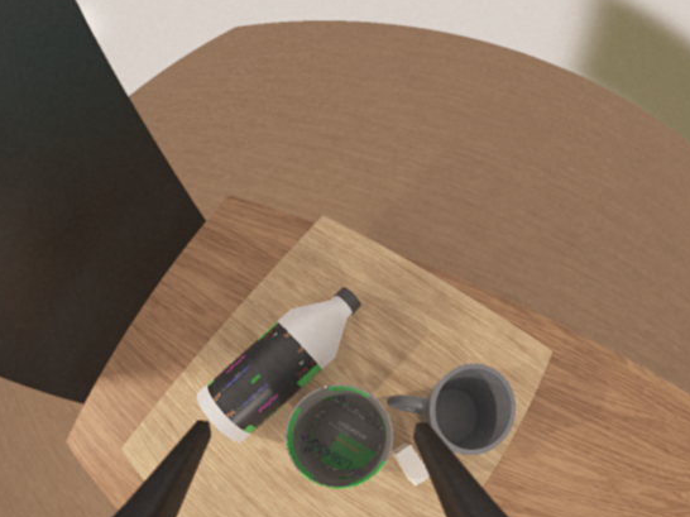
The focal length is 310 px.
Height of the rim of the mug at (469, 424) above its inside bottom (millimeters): 78 millimeters
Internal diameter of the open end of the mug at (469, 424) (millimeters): 71 millimeters
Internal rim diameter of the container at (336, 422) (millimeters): 81 millimeters
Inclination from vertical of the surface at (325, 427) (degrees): 90°
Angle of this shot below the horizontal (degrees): 57°
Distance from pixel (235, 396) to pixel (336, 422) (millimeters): 112 millimeters
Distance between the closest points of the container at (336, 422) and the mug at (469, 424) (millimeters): 11 millimeters
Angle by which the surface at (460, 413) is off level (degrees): 0°
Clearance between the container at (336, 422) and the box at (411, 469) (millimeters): 10 millimeters
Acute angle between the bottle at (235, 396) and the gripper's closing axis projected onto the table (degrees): 43°
